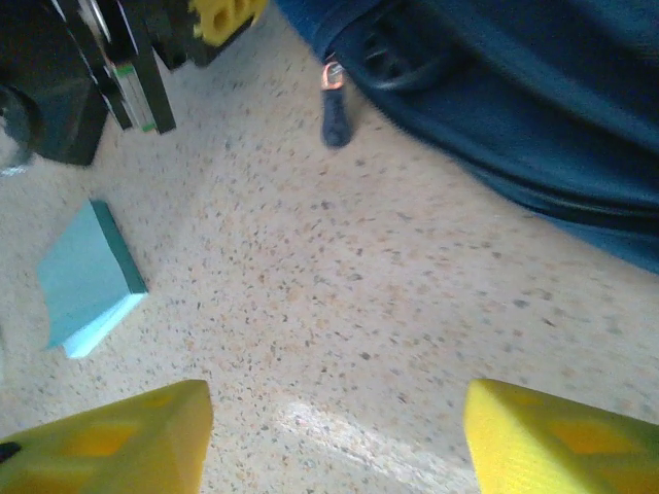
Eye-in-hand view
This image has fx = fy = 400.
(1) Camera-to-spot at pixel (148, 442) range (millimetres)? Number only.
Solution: 65
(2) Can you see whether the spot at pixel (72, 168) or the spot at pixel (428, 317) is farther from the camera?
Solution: spot at pixel (72, 168)
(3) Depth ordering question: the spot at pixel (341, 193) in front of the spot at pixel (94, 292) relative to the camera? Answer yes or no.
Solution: yes
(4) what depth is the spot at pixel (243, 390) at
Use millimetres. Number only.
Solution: 217
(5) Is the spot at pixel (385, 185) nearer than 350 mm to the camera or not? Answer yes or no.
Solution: yes
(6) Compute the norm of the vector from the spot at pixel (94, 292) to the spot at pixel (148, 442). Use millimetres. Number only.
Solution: 225
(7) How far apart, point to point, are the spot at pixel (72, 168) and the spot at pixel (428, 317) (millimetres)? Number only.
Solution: 272
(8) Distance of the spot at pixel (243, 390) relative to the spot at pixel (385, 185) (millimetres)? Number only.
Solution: 131
